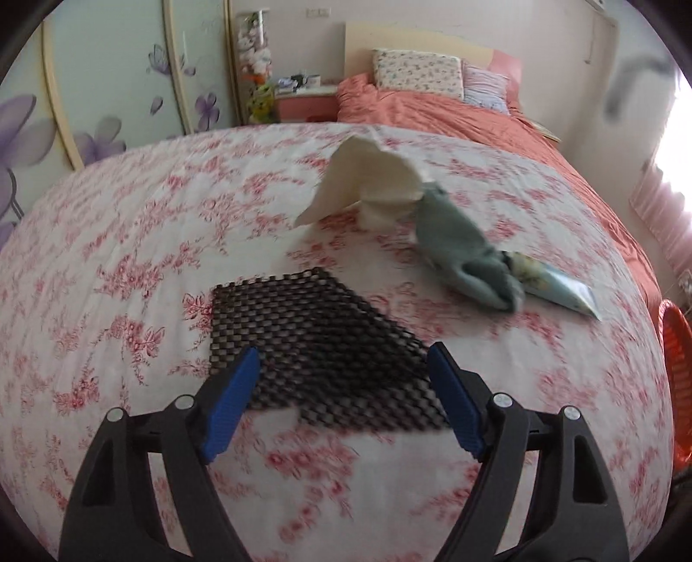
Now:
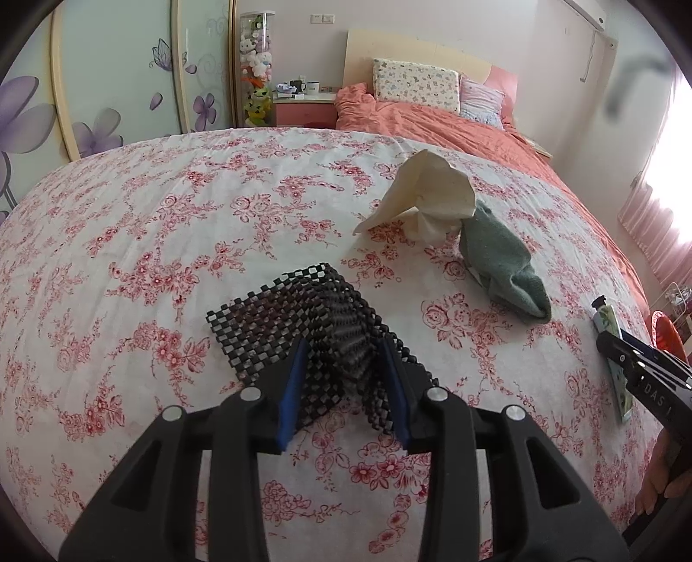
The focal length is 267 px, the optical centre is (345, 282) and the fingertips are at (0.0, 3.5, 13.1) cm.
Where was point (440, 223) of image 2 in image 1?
[387, 209]
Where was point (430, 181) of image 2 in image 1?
[371, 167]
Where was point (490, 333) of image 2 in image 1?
[439, 326]
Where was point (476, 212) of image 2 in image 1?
[426, 195]
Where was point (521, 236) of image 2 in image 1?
[499, 218]
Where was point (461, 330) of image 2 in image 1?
[403, 322]
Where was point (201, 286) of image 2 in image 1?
[164, 282]
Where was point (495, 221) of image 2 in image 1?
[446, 204]
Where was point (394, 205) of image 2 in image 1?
[336, 195]
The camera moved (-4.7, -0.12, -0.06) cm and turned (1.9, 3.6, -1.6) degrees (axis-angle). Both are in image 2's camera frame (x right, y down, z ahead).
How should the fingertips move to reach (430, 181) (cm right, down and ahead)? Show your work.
Match in image 1: (371, 167)
Lens distortion: too large to triangulate
Depth by eye ≈ 14.4 cm
Right of the camera ≈ 5.1 cm
Down from the camera ≈ -6.0 cm
Offset = (right, down, depth) − fingertips = (5.1, -6.0, 14.4) − (0.0, 3.5, 13.1) = (5.1, -9.5, 1.3) cm
Would the fingertips close on that exact spot? no
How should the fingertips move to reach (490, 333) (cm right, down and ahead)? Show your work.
Match in image 1: (439, 326)
Lens distortion: too large to triangulate
Depth by eye ≈ 14.8 cm
Right of the camera ≈ 9.1 cm
Down from the camera ≈ 3.2 cm
Offset = (right, down, depth) − fingertips = (9.1, 3.2, 14.8) − (0.0, 3.5, 13.1) = (9.1, -0.3, 1.7) cm
Would the fingertips close on that exact spot? no
